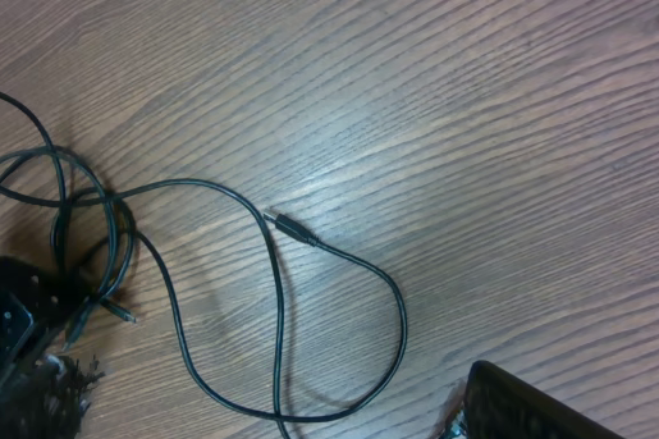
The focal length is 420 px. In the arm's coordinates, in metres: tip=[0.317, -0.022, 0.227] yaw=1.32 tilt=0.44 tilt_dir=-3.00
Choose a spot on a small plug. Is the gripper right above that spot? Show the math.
Small plug: pixel (288, 225)
Spot straight below the gripper: (333, 265)
Offset right in the picture: about -0.036 m
Offset up in the picture: about 0.030 m
Picture right, in the arm's axes = (cos(yaw), sin(yaw)) = (cos(1.32), sin(1.32)) = (0.248, 0.969)
Picture up, in the arm's axes = (-sin(yaw), cos(yaw)) = (-0.969, 0.248)
Move = offset right * picture right + offset up * picture up = -0.036 * (0.248, 0.969) + 0.030 * (-0.969, 0.248) = (-0.038, -0.027) m
New position = tip + move = (0.317, -0.022) + (-0.038, -0.027) = (0.279, -0.049) m
Distance to move = sqrt((-0.038)^2 + (-0.027)^2) = 0.047 m
Lined up (within 0.02 m)? 0.047 >= 0.02, so no
